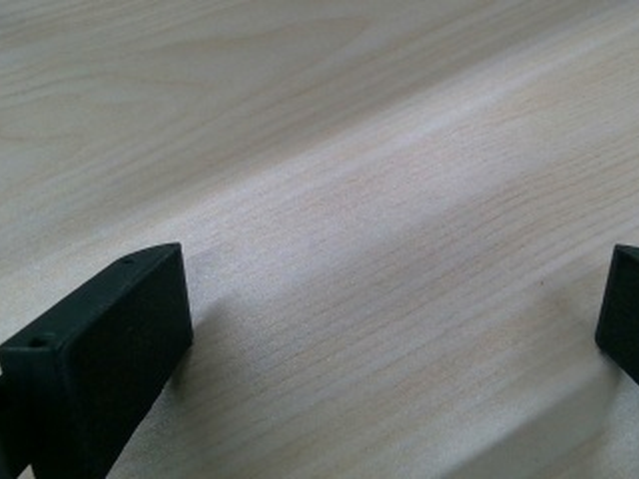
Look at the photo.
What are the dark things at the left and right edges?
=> Gripper fingers
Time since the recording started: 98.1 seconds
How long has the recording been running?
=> The recording has been running for 98.1 seconds.
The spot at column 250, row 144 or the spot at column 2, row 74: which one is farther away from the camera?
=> The spot at column 2, row 74 is more distant.
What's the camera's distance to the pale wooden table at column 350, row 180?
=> It's roughly 0.160 m from the lens.
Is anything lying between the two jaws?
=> No, just bare wood-grain surface
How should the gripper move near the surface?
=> Slowly and gently, to avoid scratching it
